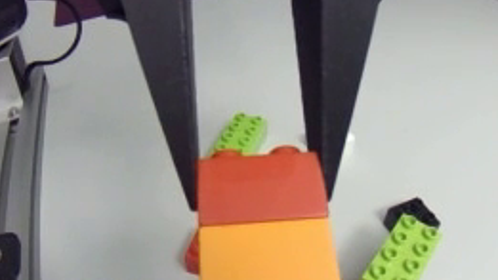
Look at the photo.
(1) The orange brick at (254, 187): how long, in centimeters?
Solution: Roughly 3 cm.
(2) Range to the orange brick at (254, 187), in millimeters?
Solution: Roughly 104 mm.
